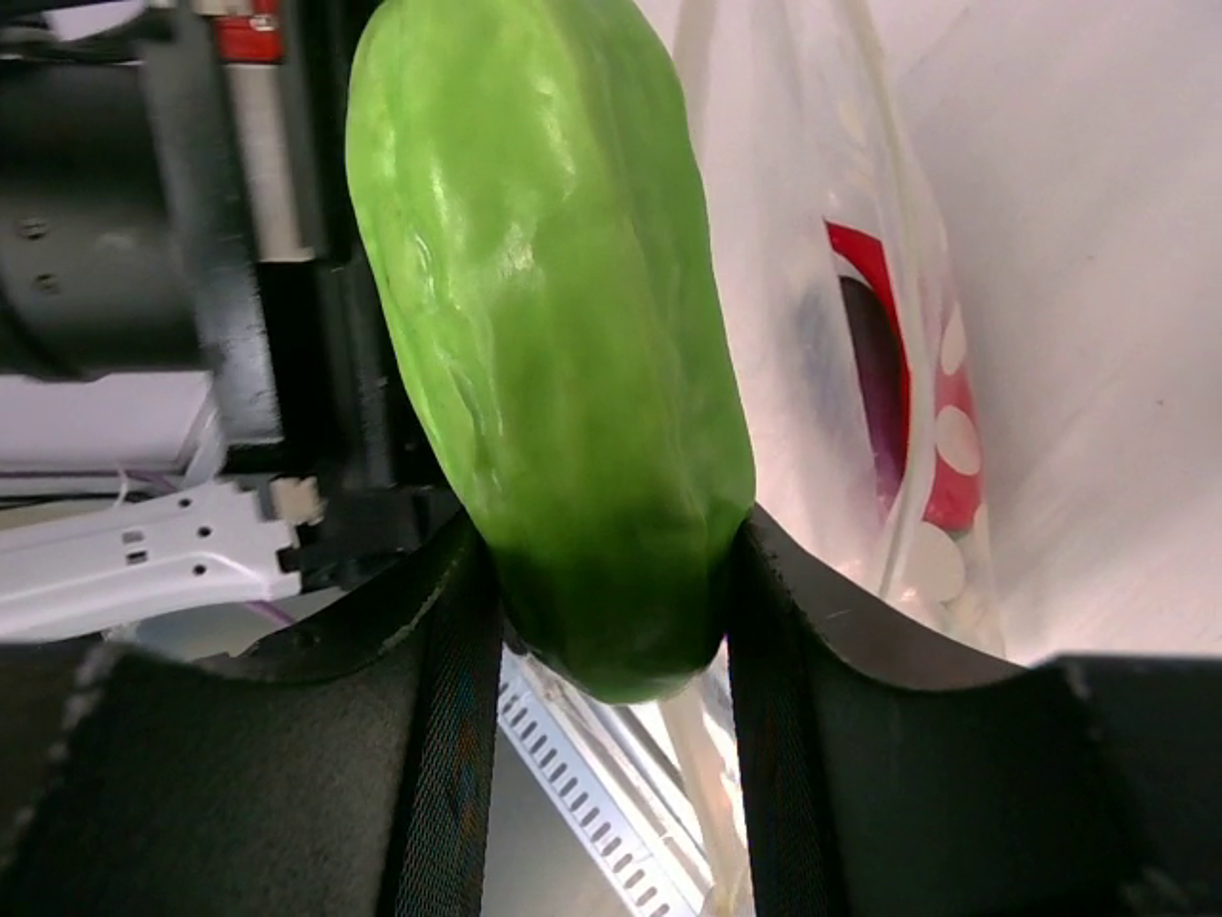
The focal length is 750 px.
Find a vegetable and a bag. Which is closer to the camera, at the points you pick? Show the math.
Vegetable: pixel (556, 325), depth ~ 10.0 cm
Bag: pixel (841, 172), depth ~ 39.5 cm
Depths: 10.0 < 39.5
Closer: vegetable
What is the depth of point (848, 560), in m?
0.377
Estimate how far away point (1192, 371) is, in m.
0.314
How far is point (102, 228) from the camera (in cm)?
13.5
